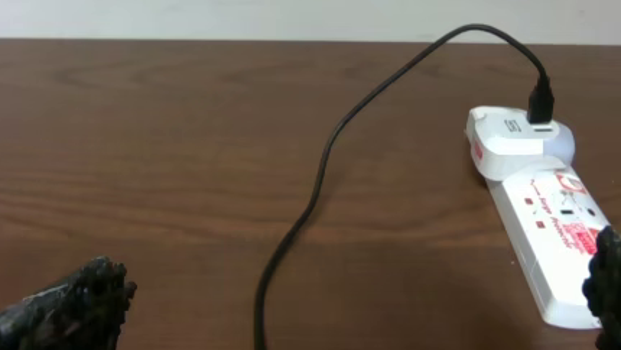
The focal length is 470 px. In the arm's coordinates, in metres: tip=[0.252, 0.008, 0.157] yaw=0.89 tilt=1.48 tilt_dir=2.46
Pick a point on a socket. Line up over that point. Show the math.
Socket: at (549, 237)
Spot straight below the gripper: below the image
Offset right in the image ≈ 0.132 m
Offset up in the image ≈ 0.156 m
Image right, in the arm's axes = (cos(yaw), sin(yaw)) = (cos(0.89), sin(0.89)) = (0.629, 0.777)
Image up, in the arm's axes = (-sin(yaw), cos(yaw)) = (-0.777, 0.629)
Move = offset right * image right + offset up * image up = 0.132 * (0.629, 0.777) + 0.156 * (-0.777, 0.629) = (-0.038, 0.201) m
Goal = tip + move = (0.252, 0.008) + (-0.038, 0.201) = (0.214, 0.209) m
Distance to move = sqrt((-0.038)^2 + 0.201^2) = 0.205 m
Lined up to begin with (within 0.02 m)? 0.205 >= 0.02, so no
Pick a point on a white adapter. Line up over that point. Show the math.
White adapter: at (519, 135)
Spot straight below the gripper: below the image
Offset right in the image ≈ 0.126 m
Offset up in the image ≈ 0.222 m
Image right, in the arm's axes = (cos(yaw), sin(yaw)) = (cos(0.89), sin(0.89)) = (0.629, 0.777)
Image up, in the arm's axes = (-sin(yaw), cos(yaw)) = (-0.777, 0.629)
Move = offset right * image right + offset up * image up = 0.126 * (0.629, 0.777) + 0.222 * (-0.777, 0.629) = (-0.093, 0.238) m
Goal = tip + move = (0.252, 0.008) + (-0.093, 0.238) = (0.159, 0.246) m
Distance to move = sqrt((-0.093)^2 + 0.238^2) = 0.256 m
Lined up to begin with (within 0.02 m)? 0.256 >= 0.02, so no
